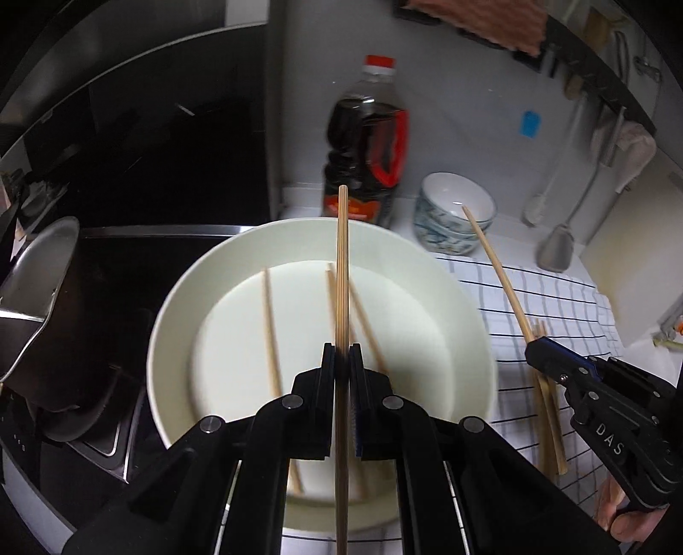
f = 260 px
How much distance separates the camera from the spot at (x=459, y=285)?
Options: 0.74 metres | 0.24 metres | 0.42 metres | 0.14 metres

0.24 metres

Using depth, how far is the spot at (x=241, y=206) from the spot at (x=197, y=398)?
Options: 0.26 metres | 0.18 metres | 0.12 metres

0.26 metres

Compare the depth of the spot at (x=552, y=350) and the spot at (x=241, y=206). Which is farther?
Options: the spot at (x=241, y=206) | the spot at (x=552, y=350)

the spot at (x=241, y=206)

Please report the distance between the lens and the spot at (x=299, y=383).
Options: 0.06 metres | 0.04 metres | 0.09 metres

0.09 metres

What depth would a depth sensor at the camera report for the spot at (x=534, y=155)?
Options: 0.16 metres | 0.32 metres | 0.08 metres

0.32 metres

